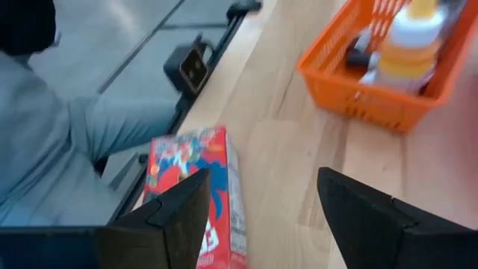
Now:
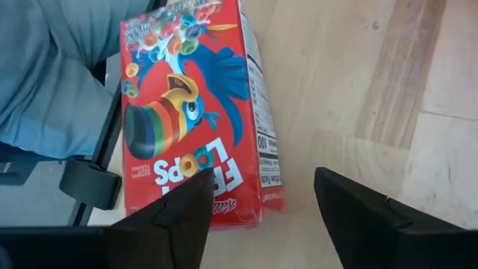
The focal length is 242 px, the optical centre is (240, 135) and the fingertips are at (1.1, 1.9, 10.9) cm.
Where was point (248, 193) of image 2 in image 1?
[221, 252]
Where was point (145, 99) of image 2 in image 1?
[161, 188]
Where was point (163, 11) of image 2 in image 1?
[180, 136]
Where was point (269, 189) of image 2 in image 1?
[237, 253]
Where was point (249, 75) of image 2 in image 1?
[228, 176]
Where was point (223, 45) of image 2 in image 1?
[214, 159]
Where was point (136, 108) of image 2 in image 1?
[153, 194]
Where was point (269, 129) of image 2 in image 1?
[240, 213]
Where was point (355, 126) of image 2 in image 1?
[298, 216]
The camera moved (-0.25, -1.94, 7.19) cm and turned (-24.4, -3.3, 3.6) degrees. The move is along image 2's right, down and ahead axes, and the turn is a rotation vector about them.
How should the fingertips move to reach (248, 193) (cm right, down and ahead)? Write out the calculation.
In image 1: (221, 252)
Lens distortion: small
Corrected for the turn = (221, 252) rotated by (24.4, 3.3, -3.6) degrees = (240, 141)
Parallax in y = 141 - 193 = -52 px
Pixels from centre = 141 - 135 = 6 px
Depth = (focal length * move down - pixels from centre * move ahead) / parallax = (242 * (-1.94) - 6 * 7.19) / (-52) = (-469.48 - 43.14) / (-52) = -512.62 / (-52) = 9.9 cm
Right of the camera = (x - centre x) * depth / focal length = (248 - 240) * 9.9 / 242 = 0.3 cm
Down from the camera = (y - centre y) * depth / focal length = (193 - 135) * 9.9 / 242 = 2.4 cm
Offset = (right, down, depth) - fingertips = (0.3, 2.4, 9.9) - (1.1, 1.9, 10.9) = (-0.8, 0.5, -1.0) cm
Is that point where the fingertips would close? yes
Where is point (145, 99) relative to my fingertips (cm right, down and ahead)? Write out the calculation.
In image 1: (161, 188)
Lens distortion: small
Corrected for the turn = (161, 188) rotated by (24.4, 3.3, -3.6) degrees = (177, 88)
Parallax in x = 177 - 145 = 32 px
Pixels from centre = 177 - 240 = -63 px
Depth = (focal length * move right - pixels from centre * move ahead) / parallax = (242 * (-0.25) - (-63) * 7.19) / 32 = (-60.5 - (-452.97)) / 32 = 392.47 / 32 = 12.3 cm
Right of the camera = (x - centre x) * depth / focal length = (145 - 240) * 12.3 / 242 = -4.8 cm
Down from the camera = (y - centre y) * depth / focal length = (99 - 135) * 12.3 / 242 = -1.8 cm
Offset = (right, down, depth) - fingertips = (-4.8, -1.8, 12.3) - (1.1, 1.9, 10.9) = (-5.9, -3.7, 1.4) cm
Is that point where the fingertips would close? no
